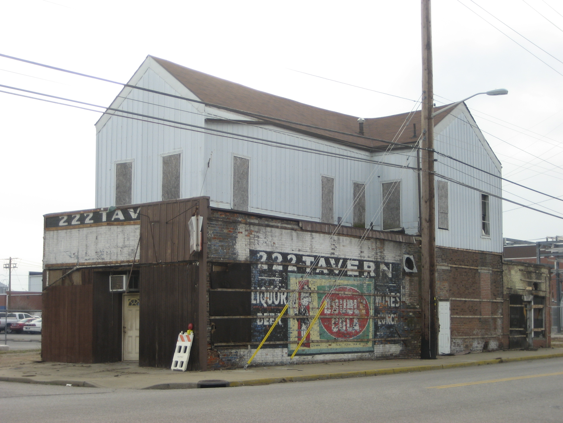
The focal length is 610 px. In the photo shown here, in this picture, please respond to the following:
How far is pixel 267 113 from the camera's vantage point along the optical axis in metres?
22.4

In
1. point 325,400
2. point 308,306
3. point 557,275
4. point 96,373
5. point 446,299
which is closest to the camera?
point 325,400

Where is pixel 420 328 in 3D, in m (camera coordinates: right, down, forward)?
(5.15, 4.32, 22.69)

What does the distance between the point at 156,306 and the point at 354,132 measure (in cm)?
1331

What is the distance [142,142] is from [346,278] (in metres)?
8.35

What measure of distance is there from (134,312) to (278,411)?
10.3 metres

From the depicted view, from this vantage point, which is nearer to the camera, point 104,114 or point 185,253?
point 185,253

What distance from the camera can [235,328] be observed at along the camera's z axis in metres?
16.7

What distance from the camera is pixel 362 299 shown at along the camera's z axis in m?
20.5

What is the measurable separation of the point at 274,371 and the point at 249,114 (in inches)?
273

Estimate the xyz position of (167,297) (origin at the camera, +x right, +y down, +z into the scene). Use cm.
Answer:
(-311, 234, 1672)

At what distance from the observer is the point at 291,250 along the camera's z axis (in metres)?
18.5

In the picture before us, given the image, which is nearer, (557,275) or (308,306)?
(308,306)

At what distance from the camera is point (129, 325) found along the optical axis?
18.4m

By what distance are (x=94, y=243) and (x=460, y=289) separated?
48.6 feet

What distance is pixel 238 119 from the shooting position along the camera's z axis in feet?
65.5

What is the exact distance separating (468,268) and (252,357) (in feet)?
40.5

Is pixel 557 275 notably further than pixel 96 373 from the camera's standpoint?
Yes

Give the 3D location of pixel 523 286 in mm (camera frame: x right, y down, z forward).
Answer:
(11311, 3518, 28562)

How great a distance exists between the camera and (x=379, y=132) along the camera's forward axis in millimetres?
27141

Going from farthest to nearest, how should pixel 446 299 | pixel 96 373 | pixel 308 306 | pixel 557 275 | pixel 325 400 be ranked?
1. pixel 557 275
2. pixel 446 299
3. pixel 308 306
4. pixel 96 373
5. pixel 325 400

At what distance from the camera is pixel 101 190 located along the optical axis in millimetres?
22188

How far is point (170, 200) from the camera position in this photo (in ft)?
54.6
